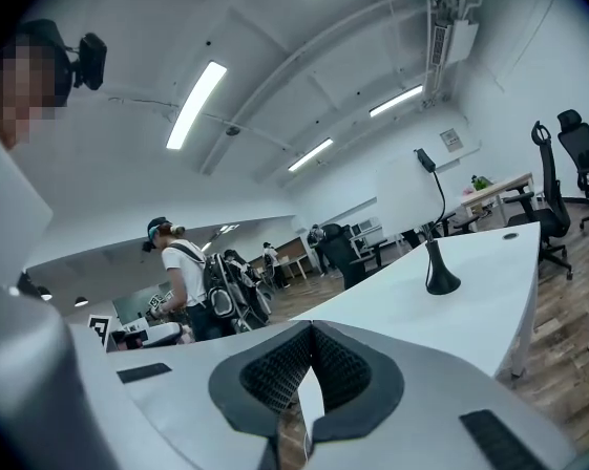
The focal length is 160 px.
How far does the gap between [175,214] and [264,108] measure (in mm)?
2511

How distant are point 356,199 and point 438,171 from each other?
238.1 centimetres

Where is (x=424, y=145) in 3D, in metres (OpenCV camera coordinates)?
(3.287, -2.408, 3.042)

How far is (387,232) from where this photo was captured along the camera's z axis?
370 millimetres

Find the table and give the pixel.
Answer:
(467, 294)

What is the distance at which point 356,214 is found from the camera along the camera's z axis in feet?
14.690

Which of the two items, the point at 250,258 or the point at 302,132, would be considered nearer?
the point at 302,132

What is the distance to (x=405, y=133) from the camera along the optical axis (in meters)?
3.252

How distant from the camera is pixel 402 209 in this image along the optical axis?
318mm

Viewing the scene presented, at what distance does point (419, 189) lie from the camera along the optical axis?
28.7cm

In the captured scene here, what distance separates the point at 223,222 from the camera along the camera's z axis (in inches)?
136.02

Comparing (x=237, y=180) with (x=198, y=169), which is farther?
(x=237, y=180)

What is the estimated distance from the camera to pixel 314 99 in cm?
264.0

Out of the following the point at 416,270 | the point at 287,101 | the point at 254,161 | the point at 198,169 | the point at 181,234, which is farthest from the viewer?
the point at 254,161

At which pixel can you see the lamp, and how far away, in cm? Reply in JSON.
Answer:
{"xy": [436, 276], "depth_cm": 32.4}

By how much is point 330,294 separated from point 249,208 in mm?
2921

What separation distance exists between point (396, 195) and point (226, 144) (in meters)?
3.494

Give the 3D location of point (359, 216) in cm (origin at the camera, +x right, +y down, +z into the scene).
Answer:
(191.0, -56.1, 443.0)

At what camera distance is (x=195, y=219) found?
298.6cm
